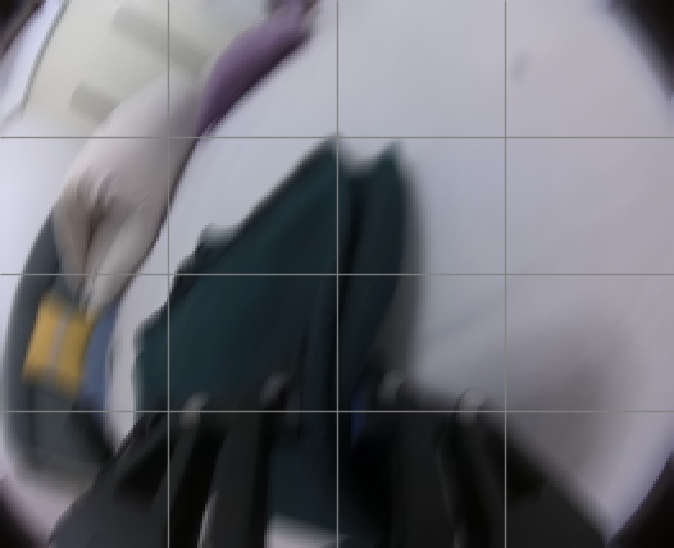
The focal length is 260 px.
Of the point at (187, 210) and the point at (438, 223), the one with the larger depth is the point at (187, 210).
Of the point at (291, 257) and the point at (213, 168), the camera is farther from the point at (213, 168).
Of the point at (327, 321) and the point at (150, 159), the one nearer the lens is the point at (327, 321).
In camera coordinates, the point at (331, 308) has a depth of 10.9 cm.
